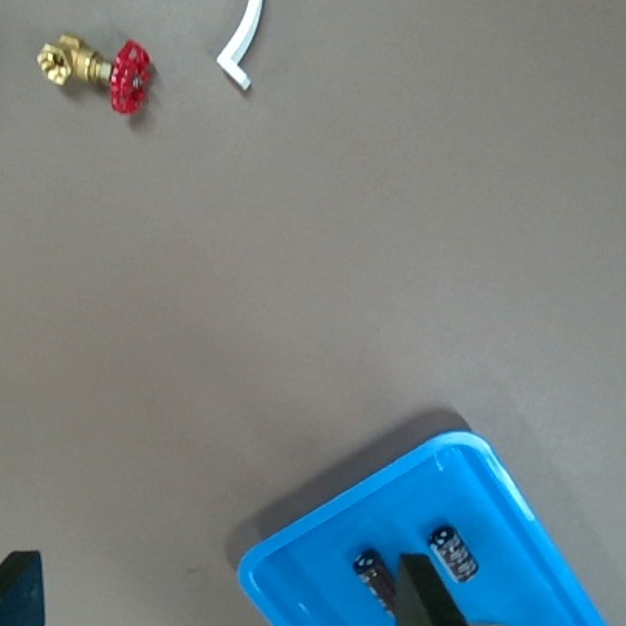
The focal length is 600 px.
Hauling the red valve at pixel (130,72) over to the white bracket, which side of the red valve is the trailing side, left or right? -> left
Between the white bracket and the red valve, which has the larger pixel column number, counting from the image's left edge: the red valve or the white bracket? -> the white bracket
